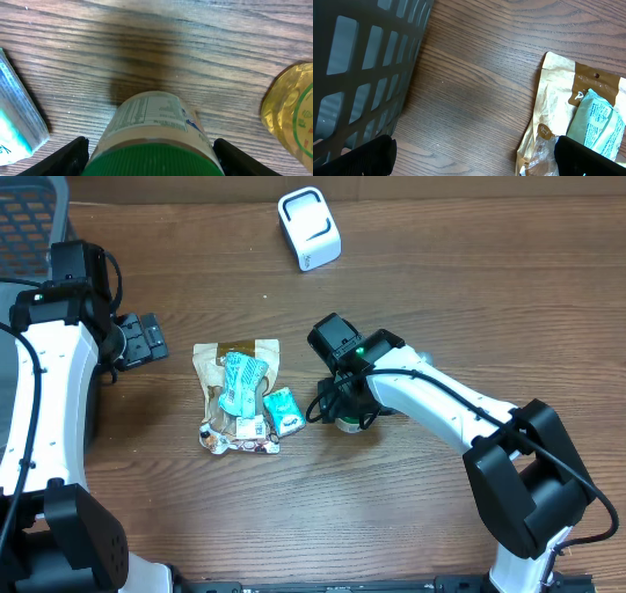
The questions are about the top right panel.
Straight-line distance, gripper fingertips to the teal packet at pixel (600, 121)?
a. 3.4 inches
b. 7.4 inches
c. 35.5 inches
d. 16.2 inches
b

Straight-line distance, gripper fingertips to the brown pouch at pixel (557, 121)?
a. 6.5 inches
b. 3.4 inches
a

